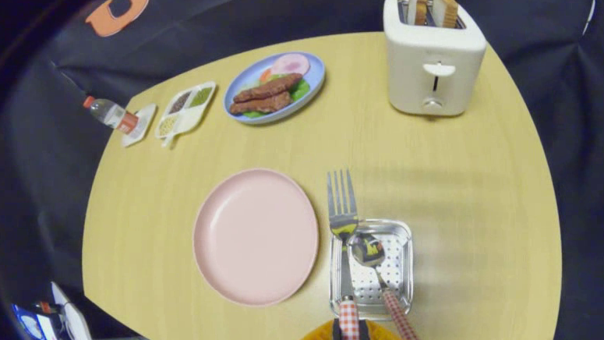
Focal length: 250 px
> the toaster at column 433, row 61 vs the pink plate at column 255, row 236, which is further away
the pink plate
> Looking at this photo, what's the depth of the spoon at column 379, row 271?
~26.3cm
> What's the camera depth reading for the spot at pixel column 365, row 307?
~24.9cm
